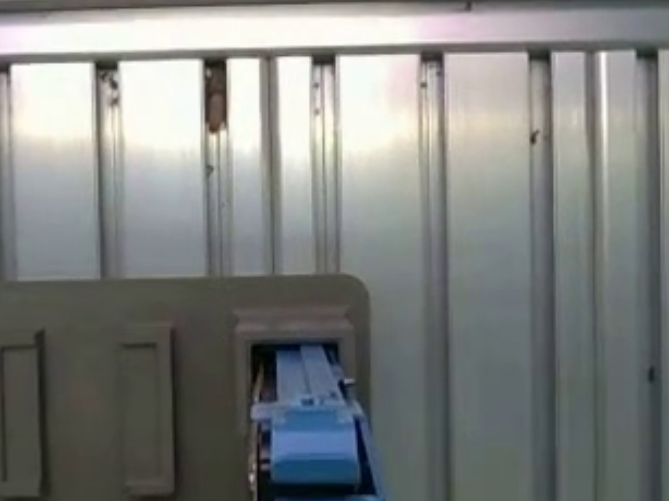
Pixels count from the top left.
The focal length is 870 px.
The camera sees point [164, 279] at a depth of 30.7cm.
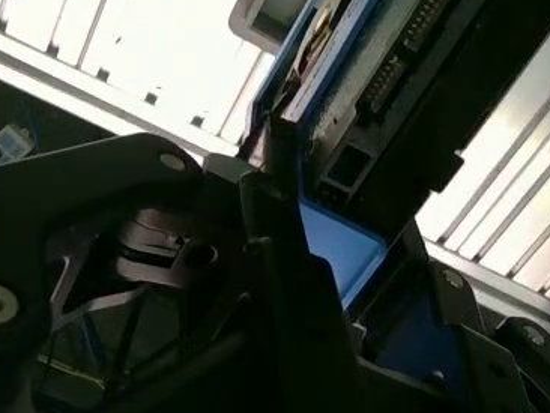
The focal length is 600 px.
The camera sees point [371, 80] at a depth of 11.8cm.
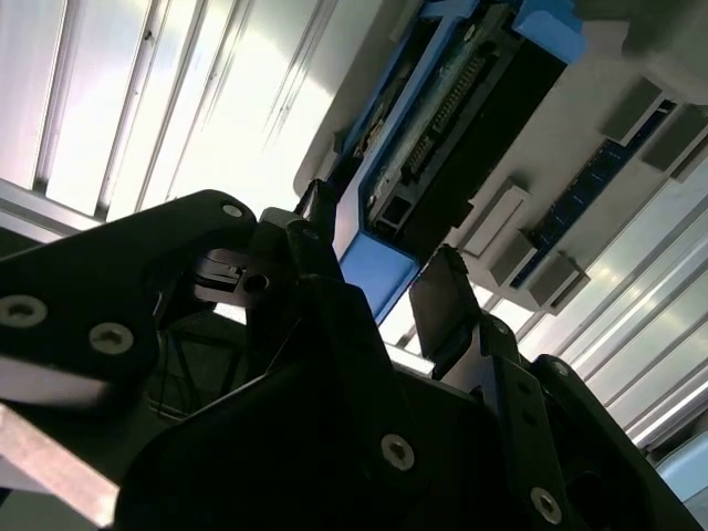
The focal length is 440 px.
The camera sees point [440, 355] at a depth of 12.5cm.
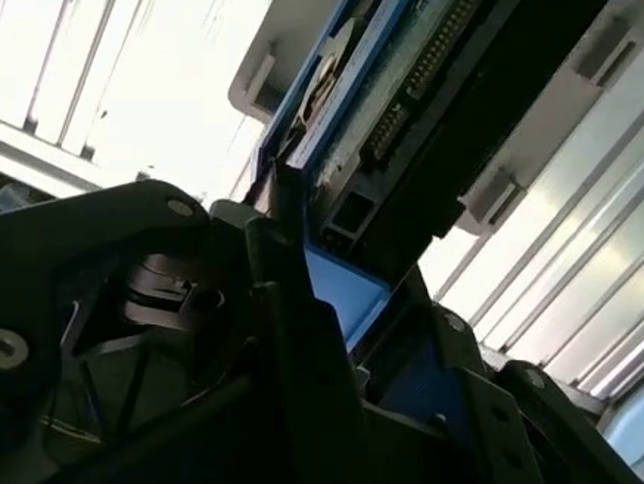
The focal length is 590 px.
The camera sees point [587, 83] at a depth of 38.3cm.
